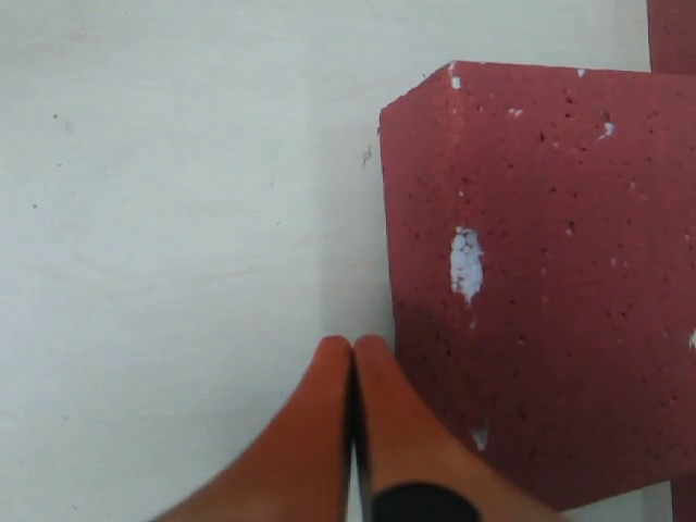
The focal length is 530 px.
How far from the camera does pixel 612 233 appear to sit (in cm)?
15.2

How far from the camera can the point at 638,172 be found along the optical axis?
157mm

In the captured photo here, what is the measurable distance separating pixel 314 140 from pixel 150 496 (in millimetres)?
121

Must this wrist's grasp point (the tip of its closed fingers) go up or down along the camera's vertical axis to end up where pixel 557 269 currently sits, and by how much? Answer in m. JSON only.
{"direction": "up", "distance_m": 0.023}

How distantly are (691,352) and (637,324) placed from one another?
0.070 ft

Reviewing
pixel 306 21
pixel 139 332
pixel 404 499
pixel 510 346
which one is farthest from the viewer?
pixel 306 21

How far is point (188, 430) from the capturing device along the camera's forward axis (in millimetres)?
164

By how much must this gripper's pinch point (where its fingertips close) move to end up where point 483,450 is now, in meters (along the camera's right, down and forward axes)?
(0.032, 0.021, 0.013)

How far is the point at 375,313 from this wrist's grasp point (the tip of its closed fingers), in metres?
0.066

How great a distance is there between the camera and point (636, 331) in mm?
153

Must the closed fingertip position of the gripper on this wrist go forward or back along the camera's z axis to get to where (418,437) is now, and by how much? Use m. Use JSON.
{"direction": "back", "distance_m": 0.042}

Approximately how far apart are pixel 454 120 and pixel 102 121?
0.339 ft

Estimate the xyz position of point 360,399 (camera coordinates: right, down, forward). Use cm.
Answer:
(0.2, 2.8, 9.3)

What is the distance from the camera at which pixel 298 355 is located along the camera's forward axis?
0.176 meters

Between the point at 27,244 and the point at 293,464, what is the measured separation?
0.121 m

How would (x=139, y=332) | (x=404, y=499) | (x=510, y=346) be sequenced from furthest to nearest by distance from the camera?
(x=139, y=332), (x=510, y=346), (x=404, y=499)

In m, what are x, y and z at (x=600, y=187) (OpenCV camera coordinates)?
(0.072, -0.014, 0.152)

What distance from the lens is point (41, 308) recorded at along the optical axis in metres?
0.154

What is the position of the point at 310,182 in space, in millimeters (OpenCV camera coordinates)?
(-12, -18, 180)

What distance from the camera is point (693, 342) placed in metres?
0.159

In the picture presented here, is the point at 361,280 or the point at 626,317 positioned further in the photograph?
the point at 361,280

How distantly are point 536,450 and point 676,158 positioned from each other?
0.096m

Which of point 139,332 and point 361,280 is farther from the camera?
point 361,280

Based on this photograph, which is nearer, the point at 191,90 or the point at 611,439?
the point at 611,439

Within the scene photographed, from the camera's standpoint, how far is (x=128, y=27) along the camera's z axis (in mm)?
165

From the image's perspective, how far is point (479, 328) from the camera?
0.135m

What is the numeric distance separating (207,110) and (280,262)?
0.054 m
